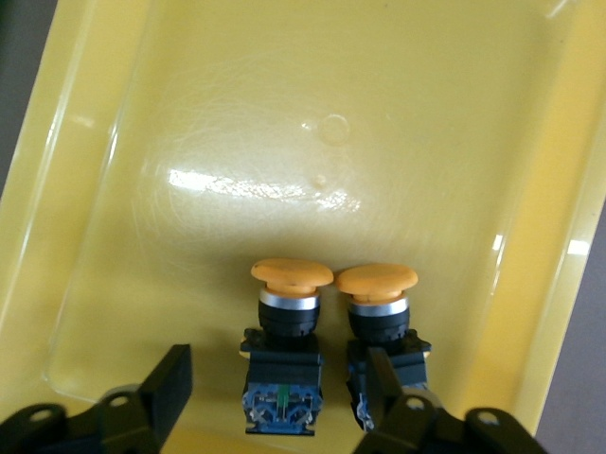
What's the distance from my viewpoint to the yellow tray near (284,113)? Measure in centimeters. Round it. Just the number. 19
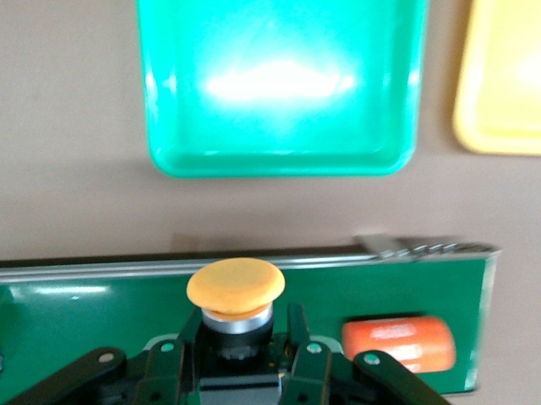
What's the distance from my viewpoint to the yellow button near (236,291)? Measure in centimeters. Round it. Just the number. 13
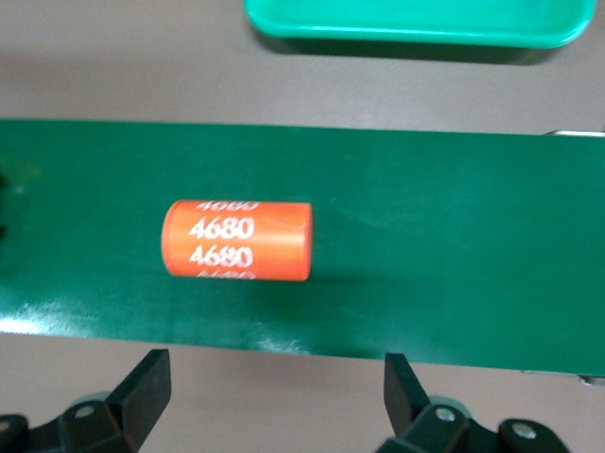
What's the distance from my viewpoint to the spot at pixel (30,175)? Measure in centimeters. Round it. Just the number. 25
